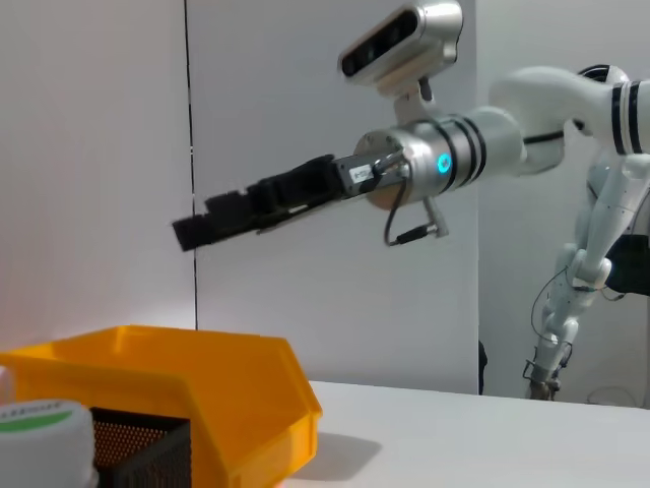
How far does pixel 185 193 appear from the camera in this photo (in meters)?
0.881

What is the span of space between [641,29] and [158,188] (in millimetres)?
2303

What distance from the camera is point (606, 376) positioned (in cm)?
249.2

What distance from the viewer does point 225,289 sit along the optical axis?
0.900m

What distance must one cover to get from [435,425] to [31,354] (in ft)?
1.301

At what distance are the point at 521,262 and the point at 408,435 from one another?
85.23 inches

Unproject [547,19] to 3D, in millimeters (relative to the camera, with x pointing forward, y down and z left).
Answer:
(2505, -910, -920)

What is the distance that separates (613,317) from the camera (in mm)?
2471

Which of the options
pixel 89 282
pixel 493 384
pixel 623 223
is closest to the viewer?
pixel 89 282

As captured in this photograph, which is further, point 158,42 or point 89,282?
point 158,42

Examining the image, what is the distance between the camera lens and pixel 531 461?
1.837 ft

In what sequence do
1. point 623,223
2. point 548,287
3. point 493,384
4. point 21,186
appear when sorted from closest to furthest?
1. point 21,186
2. point 623,223
3. point 548,287
4. point 493,384

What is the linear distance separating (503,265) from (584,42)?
94.9 centimetres

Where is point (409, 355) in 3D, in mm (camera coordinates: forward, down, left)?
(839, 147, -124)

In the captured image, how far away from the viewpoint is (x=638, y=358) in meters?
2.459

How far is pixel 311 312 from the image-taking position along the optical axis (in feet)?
2.854

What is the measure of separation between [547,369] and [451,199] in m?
1.232

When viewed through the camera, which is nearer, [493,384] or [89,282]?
[89,282]

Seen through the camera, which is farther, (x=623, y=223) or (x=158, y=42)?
(x=623, y=223)

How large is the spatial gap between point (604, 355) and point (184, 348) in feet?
7.626

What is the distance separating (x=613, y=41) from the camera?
2.452 meters

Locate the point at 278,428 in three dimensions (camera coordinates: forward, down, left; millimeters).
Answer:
(517, 151, 33)

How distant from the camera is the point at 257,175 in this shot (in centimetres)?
87.9
